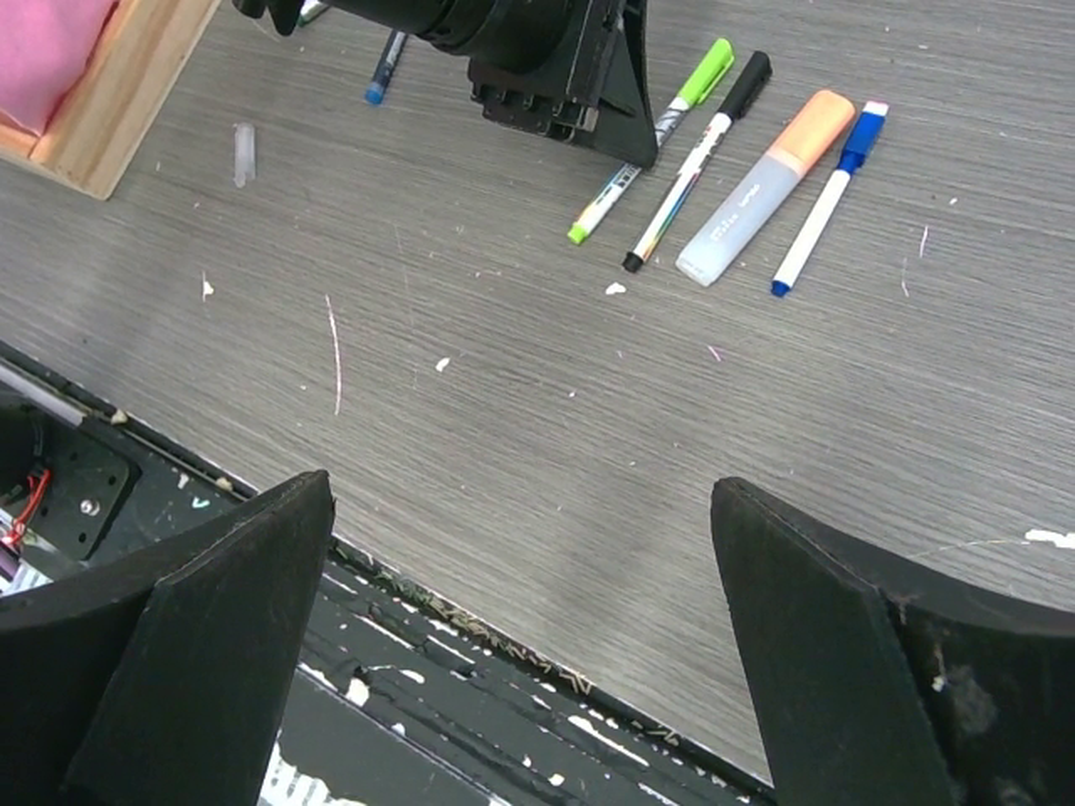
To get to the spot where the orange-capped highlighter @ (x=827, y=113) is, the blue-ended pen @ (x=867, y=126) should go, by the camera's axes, 2 centimetres left, 1 centimetre up and 0 centimetres forward.
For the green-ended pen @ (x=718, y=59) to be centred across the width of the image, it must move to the left.
